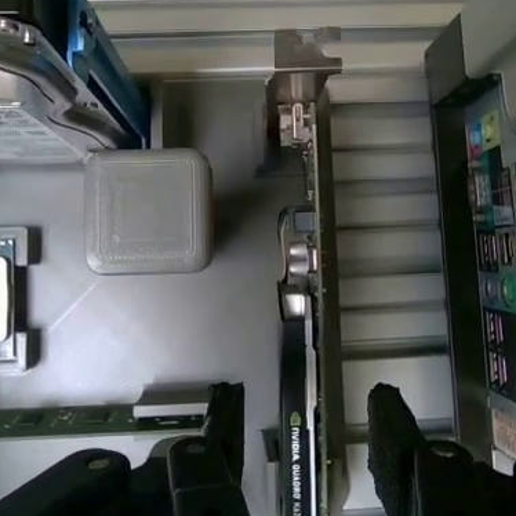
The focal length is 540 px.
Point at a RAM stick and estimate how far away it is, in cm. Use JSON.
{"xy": [17, 421], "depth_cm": 23.5}
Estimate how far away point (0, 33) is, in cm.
12.2
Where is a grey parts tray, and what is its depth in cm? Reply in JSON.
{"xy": [236, 175], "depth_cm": 26.7}
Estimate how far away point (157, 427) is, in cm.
22.9
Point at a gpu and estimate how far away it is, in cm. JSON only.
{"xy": [298, 313], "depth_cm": 18.6}
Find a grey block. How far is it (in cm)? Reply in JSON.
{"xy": [149, 213], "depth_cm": 12.3}
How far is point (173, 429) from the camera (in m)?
0.227
